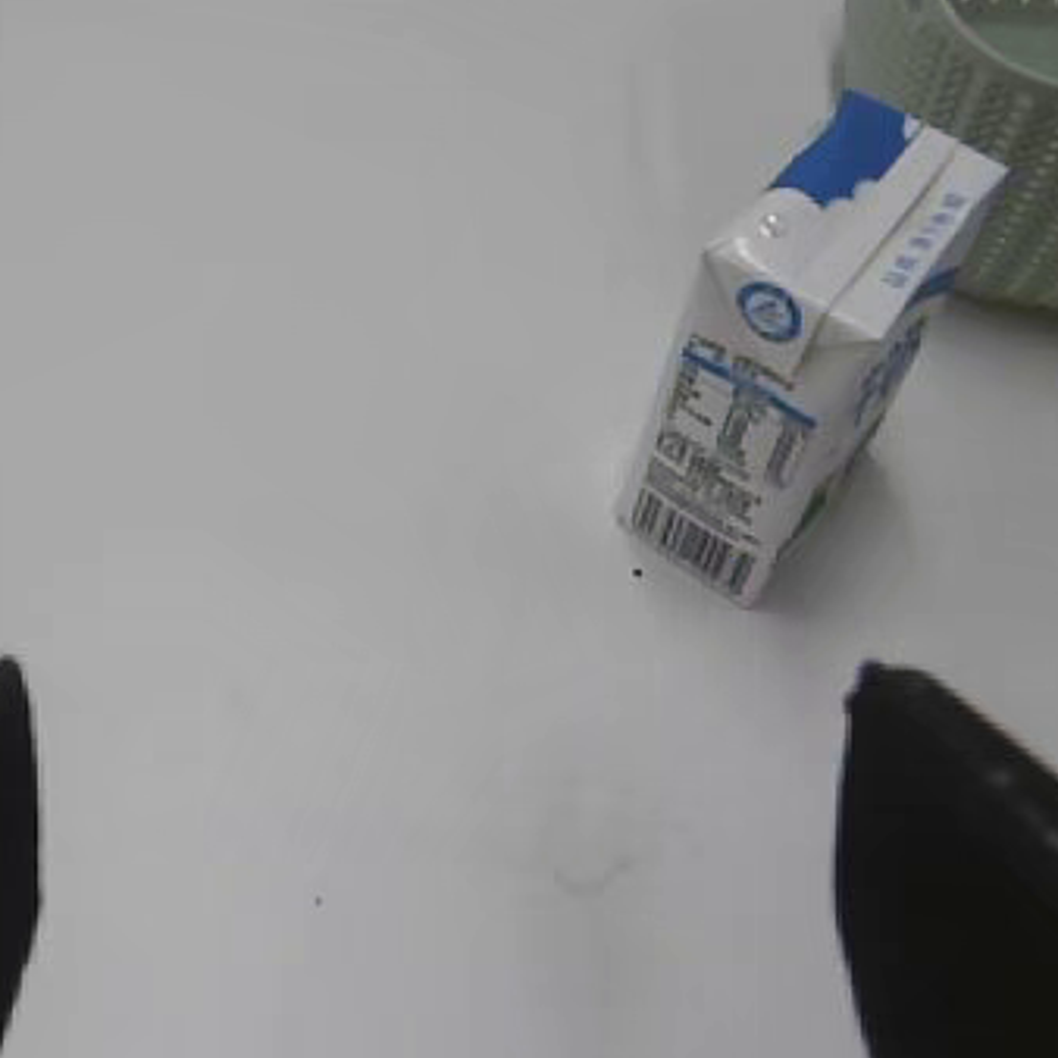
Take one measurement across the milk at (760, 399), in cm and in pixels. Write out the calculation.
Actual size ≈ 11.9 cm
Endpoints: (676, 564), (906, 116)
Size in the image = sqrt((906 - 676)^2 + (564 - 116)^2) = 504 px
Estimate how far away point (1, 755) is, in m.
0.108
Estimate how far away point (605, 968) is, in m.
0.320
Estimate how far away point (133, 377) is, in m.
0.410
